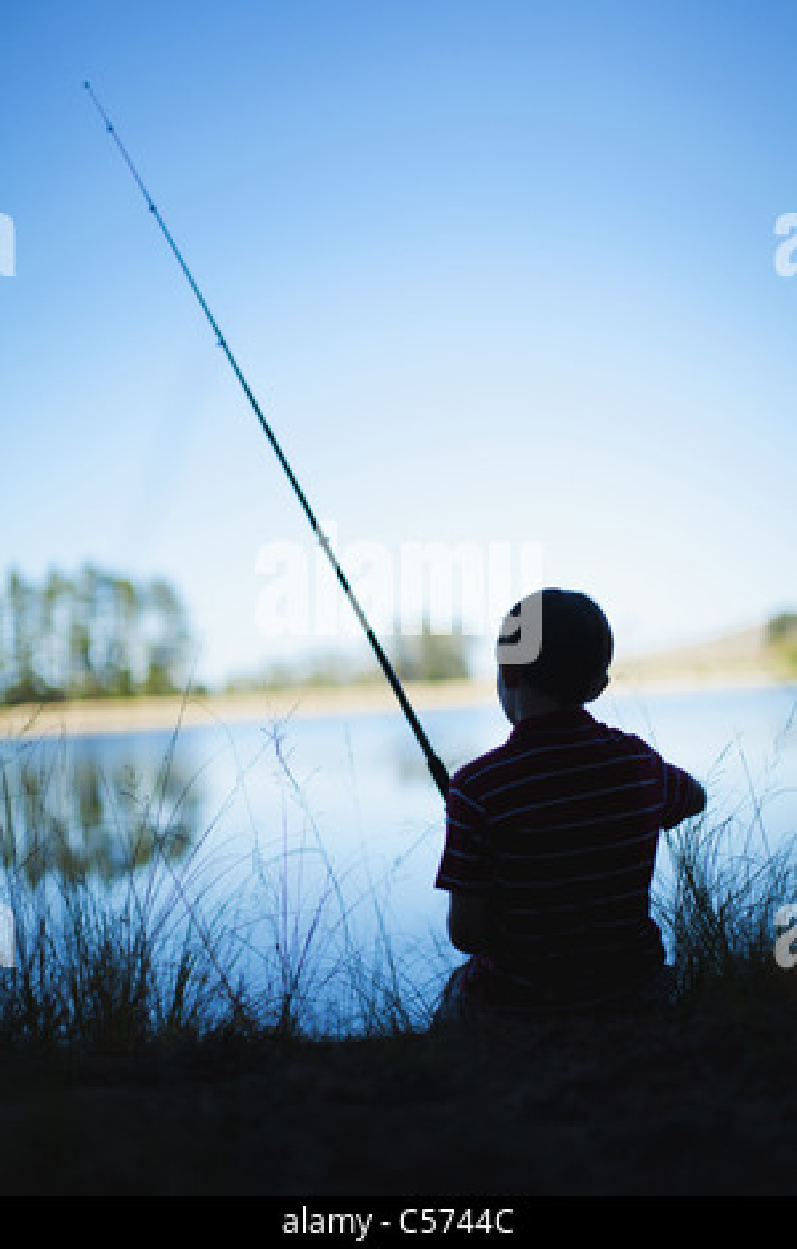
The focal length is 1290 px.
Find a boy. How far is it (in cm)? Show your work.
Position in the image: (559, 830)
Edge pixels: (548, 1005), (569, 591)
Apparent size = √((569 − 548)² + (1005 − 591)²) = 415 px
True size ≈ 60.9 cm
Distance = focal length × true size / apparent size = 1290 × 60.9 / 415 = 189.3 cm
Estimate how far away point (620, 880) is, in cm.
189.9
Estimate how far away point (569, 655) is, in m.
1.885
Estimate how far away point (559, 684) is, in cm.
188.8
